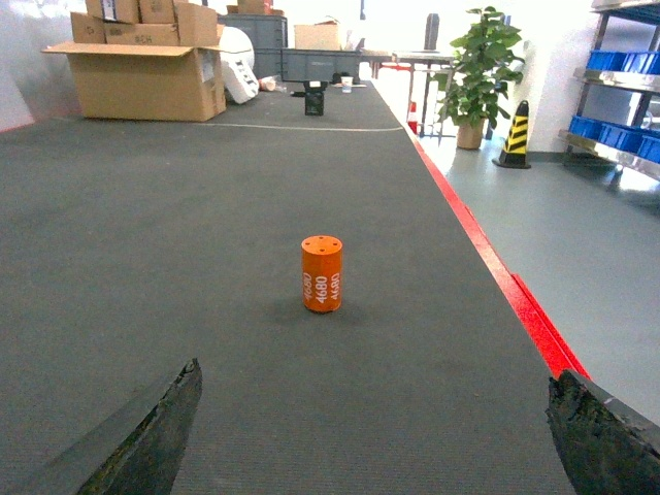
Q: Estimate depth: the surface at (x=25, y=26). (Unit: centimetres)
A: 138.2 centimetres
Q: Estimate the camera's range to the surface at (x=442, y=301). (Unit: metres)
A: 0.508 metres
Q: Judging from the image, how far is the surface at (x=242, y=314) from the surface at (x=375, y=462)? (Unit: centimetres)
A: 23.0 centimetres
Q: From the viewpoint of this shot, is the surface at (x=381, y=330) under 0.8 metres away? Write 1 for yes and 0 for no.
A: 1
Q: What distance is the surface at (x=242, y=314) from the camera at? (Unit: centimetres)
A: 47.2 centimetres
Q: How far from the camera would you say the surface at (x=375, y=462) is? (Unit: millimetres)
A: 311 millimetres
